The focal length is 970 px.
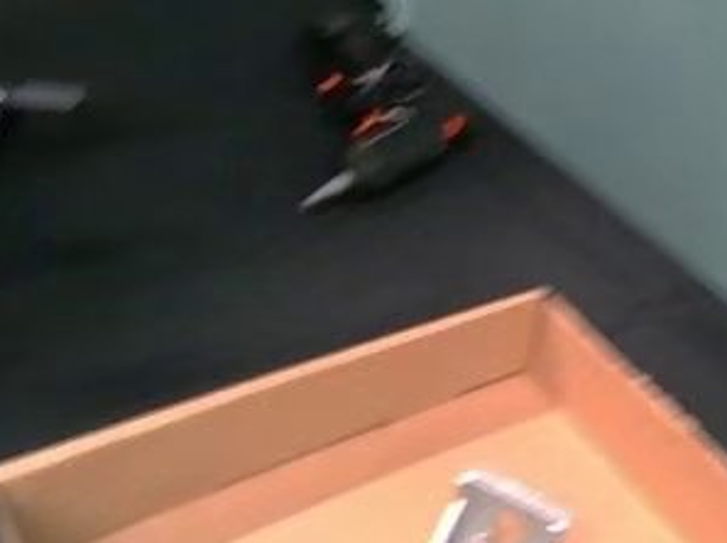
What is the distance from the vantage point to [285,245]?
0.448 meters

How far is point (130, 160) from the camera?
48.9 centimetres

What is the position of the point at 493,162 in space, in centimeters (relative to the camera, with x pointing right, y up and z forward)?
(7.1, 6.0, 52.6)

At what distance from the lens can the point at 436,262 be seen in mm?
450

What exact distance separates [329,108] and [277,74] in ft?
0.158

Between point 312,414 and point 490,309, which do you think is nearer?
point 312,414

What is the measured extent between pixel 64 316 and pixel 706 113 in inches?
22.52

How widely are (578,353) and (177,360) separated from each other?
15.3 cm

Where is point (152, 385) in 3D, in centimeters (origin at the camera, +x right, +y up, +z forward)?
(-7.6, -4.2, 37.3)

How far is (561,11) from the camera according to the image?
0.909m

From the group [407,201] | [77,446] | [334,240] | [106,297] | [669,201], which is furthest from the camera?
[669,201]

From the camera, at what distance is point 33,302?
402 millimetres

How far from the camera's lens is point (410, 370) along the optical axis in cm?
35.4

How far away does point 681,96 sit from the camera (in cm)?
79.8

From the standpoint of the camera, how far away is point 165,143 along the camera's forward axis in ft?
1.663

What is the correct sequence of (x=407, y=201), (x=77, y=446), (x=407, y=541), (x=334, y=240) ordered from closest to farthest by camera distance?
(x=77, y=446), (x=407, y=541), (x=334, y=240), (x=407, y=201)

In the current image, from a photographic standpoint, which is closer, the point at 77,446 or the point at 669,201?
the point at 77,446

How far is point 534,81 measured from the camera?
974 mm

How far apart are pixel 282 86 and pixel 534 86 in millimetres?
474

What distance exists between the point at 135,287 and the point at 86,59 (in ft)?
0.670

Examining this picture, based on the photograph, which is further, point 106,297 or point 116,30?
point 116,30

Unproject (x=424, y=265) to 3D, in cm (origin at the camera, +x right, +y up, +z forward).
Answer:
(2.9, 0.3, 44.8)

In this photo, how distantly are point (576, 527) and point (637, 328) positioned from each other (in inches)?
4.80
